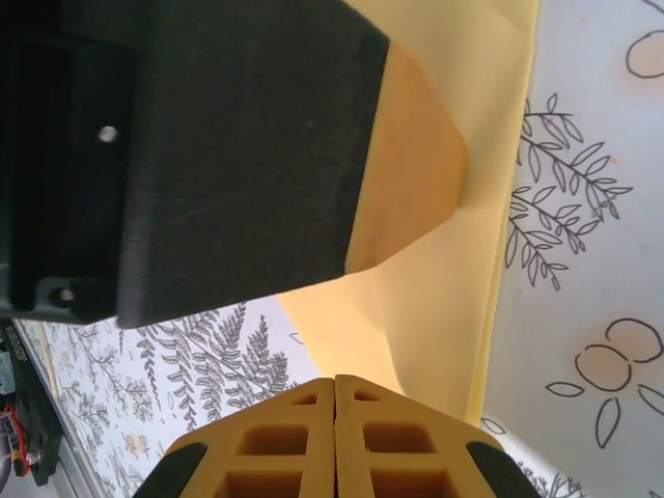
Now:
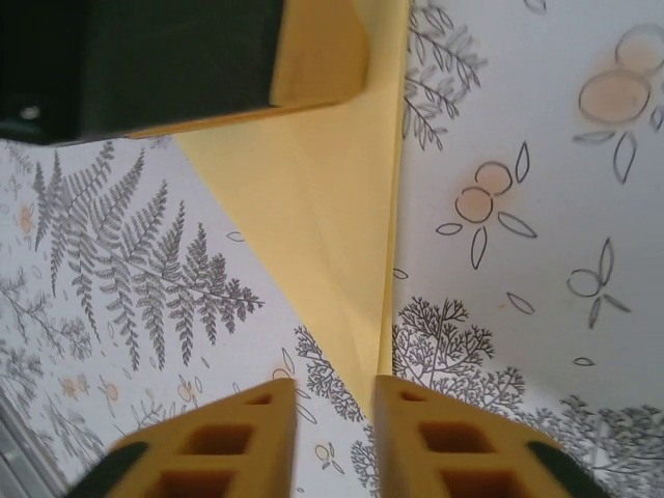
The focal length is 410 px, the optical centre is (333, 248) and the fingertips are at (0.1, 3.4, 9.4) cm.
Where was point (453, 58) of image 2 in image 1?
[581, 180]
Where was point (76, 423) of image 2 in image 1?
[135, 480]
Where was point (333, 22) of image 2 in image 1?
[431, 151]
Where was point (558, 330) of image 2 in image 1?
out of view
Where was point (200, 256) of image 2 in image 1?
[261, 350]
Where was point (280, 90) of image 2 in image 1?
[357, 258]
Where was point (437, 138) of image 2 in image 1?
[553, 275]
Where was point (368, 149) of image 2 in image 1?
[462, 274]
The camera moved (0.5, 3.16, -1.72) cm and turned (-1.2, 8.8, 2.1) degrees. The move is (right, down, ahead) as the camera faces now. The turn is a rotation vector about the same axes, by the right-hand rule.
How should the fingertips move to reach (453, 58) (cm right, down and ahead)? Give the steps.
Same point in image 1: (581, 180)
Lens distortion: small
Corrected for the turn = (581, 180) rotated by (1.2, -8.8, -2.1) degrees = (500, 169)
Shift in y = 169 - 58 = 111 px
Pixels from centre = 169 - 248 = -79 px
Depth = (focal length * move down - pixels from centre * move ahead) / shift = (410 * 3.16 - (-79) * (-1.72)) / 111 = (1295.6 - 135.88) / 111 = 1159.72 / 111 = 10.4 cm
Right of the camera = (x - centre x) * depth / focal length = (453 - 333) * 10.4 / 410 = 3.0 cm
Down from the camera = (y - centre y) * depth / focal length = (58 - 248) * 10.4 / 410 = -4.8 cm
Offset = (right, down, depth) - fingertips = (3.0, -4.8, 10.4) - (0.1, 3.4, 9.4) = (2.9, -8.2, 1.0) cm
If I closed now, would that point be between the fingertips? no
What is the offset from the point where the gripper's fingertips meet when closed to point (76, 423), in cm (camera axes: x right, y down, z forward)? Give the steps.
Same point in image 1: (135, 480)
Lens distortion: small
Corrected for the turn = (135, 480) rotated by (1.2, -8.8, -2.1) degrees = (63, 498)
Shift in y = 498 - 423 = 75 px
Pixels from centre = 498 - 248 = 250 px
Depth = (focal length * move down - pixels from centre * move ahead) / shift = (410 * 3.16 - 250 * (-1.72)) / 75 = (1295.6 - (-430)) / 75 = 1725.6 / 75 = 23.0 cm
Right of the camera: about -14.6 cm
Down from the camera: about 10.0 cm
Offset = (right, down, depth) - fingertips = (-14.6, 10.0, 23.0) - (0.1, 3.4, 9.4) = (-14.7, 6.6, 13.6) cm
If I closed now, would that point be between the fingertips? no
